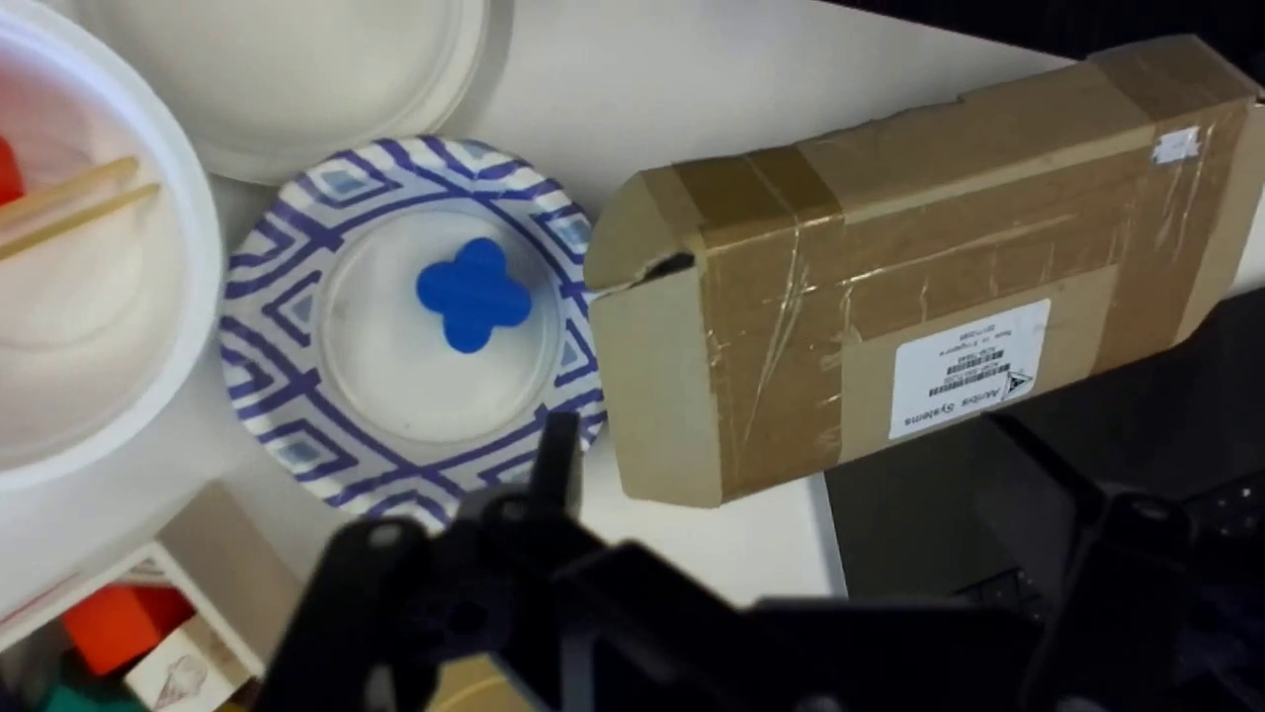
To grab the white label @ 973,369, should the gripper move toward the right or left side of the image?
right
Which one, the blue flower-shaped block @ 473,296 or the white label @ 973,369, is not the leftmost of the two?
the white label
